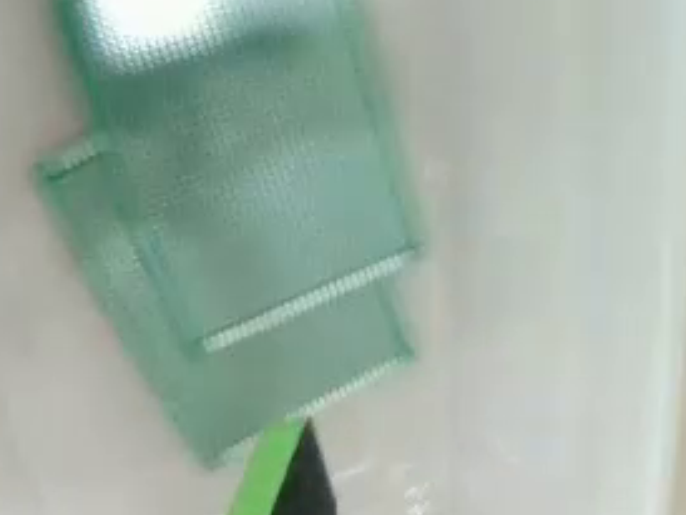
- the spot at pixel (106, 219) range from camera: 26.1 centimetres.
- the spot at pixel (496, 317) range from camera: 30.3 centimetres.
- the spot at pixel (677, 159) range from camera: 19.2 centimetres.
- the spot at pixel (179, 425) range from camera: 29.8 centimetres.
